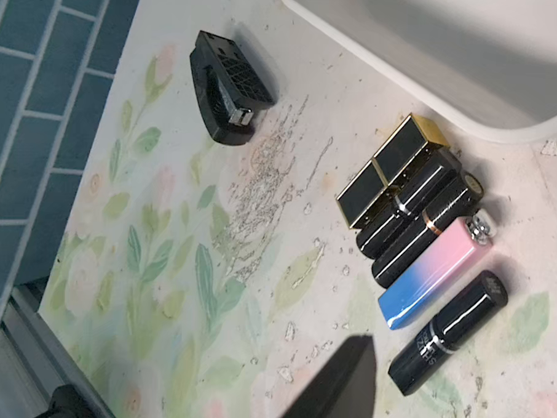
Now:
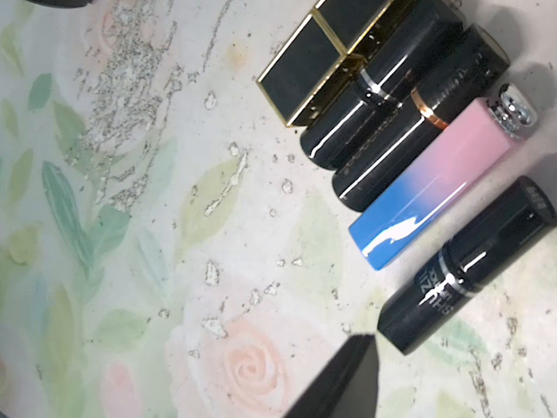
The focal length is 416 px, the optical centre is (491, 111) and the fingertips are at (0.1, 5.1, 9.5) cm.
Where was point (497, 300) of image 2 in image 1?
[470, 362]
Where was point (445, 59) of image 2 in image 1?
[443, 191]
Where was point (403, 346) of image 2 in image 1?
[404, 389]
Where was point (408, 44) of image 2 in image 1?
[424, 180]
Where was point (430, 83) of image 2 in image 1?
[433, 206]
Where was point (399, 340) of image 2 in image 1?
[402, 384]
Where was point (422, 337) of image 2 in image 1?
[417, 383]
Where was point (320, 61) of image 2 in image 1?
[373, 188]
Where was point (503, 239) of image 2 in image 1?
[470, 312]
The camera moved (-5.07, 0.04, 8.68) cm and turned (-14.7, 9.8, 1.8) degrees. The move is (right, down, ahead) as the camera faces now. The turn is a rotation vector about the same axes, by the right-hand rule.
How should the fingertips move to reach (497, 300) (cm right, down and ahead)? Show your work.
Match in image 1: (470, 362)
Lens distortion: small
With the camera's turn undone = (470, 362) rotated by (14.7, -9.8, -1.8) degrees = (409, 238)
Shift in x = 409 − 497 = -88 px
Pixels from centre = 409 − 491 = -82 px
Depth = (focal length × move right − pixels from centre × move ahead) ÷ shift = (416 × (-5.07) − (-82) × 8.68) ÷ (-88) = (-2109.12 − (-711.76)) ÷ (-88) = -1397.36 ÷ (-88) = 15.9 cm
Right of the camera ≈ 0.2 cm
Down from the camera ≈ 6.7 cm
Offset = (right, down, depth) − fingertips = (0.2, 6.7, 15.9) − (0.1, 5.1, 9.5) = (0.1, 1.6, 6.4) cm
Would the fingertips close on that exact spot? no
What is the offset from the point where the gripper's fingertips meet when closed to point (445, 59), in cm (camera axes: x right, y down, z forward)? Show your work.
Match in image 1: (443, 191)
Lens distortion: small
With the camera's turn undone = (443, 191) rotated by (14.7, -9.8, -1.8) degrees = (371, 87)
Shift in x = 371 − 445 = -74 px
Pixels from centre = 371 − 491 = -120 px
Depth = (focal length × move right − pixels from centre × move ahead) ÷ shift = (416 × (-5.07) − (-120) × 8.68) ÷ (-74) = (-2109.12 − (-1041.6)) ÷ (-74) = -1067.52 ÷ (-74) = 14.4 cm
Right of the camera = (x − centre x) × depth ÷ focal length = (445 − 491) × 14.4 ÷ 416 = -1.6 cm
Down from the camera = (y − centre y) × depth ÷ focal length = (59 − 111) × 14.4 ÷ 416 = -1.8 cm
Offset = (right, down, depth) − fingertips = (-1.6, -1.8, 14.4) − (0.1, 5.1, 9.5) = (-1.7, -6.9, 4.9) cm
Would the fingertips close on that exact spot? no
